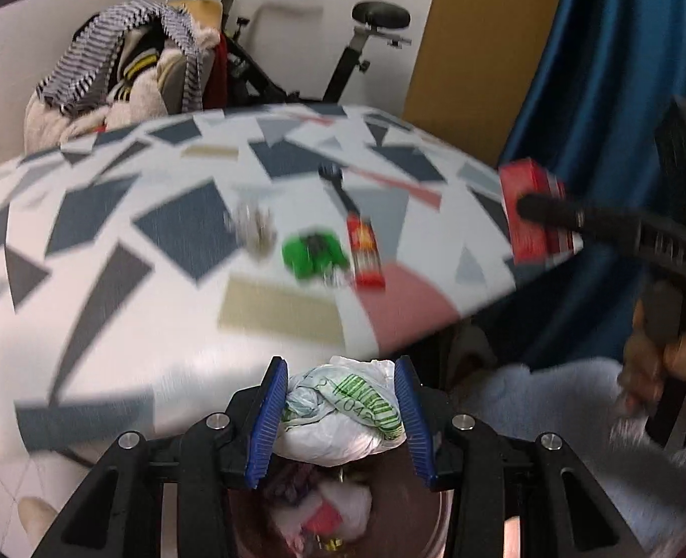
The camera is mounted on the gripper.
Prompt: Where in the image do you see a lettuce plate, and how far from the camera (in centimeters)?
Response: I don't see a lettuce plate.

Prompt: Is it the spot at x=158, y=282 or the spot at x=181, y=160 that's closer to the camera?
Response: The spot at x=158, y=282, it seems.

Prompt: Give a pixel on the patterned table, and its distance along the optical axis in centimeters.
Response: x=90, y=301, 17.6 centimetres

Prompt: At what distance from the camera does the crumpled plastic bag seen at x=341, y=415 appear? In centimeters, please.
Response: Depth: 11.4 centimetres.

